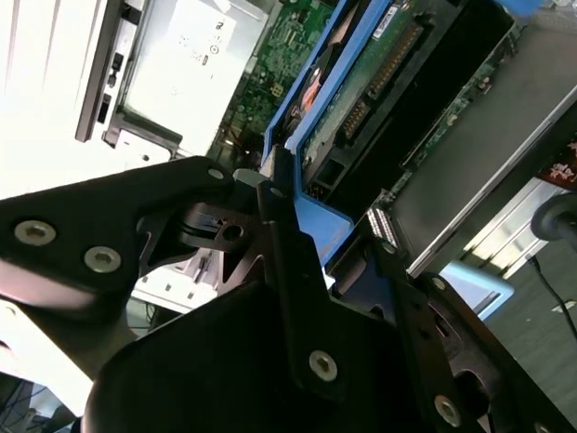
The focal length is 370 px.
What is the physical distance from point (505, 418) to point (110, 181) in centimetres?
11.0

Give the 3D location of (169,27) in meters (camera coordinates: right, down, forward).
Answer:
(-0.087, -0.138, 0.264)

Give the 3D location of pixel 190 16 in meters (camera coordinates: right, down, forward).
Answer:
(-0.071, -0.144, 0.261)

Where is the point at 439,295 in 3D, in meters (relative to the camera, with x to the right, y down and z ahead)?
(0.049, 0.025, 0.118)

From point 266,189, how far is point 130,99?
0.228 metres

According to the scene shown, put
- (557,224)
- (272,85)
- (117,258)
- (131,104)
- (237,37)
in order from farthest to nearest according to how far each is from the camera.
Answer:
(557,224), (272,85), (131,104), (237,37), (117,258)

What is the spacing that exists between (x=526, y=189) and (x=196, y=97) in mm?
473

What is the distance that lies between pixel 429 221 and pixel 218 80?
0.833 ft

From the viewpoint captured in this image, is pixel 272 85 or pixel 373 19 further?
pixel 272 85

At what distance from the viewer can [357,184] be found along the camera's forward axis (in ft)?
0.464

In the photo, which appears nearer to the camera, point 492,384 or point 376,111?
point 492,384

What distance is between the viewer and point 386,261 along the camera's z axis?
4.82 inches

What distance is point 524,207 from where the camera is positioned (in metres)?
0.536

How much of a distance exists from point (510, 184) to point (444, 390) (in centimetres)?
30.1

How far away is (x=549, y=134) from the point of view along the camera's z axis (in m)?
0.298

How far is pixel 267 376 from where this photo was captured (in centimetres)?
6.8

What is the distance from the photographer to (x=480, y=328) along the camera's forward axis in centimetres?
11.0

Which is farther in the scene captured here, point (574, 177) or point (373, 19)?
point (574, 177)

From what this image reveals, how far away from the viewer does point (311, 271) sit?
0.294 ft

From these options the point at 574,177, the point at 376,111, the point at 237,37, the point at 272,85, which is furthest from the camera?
the point at 574,177

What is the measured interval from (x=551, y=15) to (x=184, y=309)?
0.632 meters

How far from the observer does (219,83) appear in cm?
28.7

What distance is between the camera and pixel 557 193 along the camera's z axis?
1.719 ft
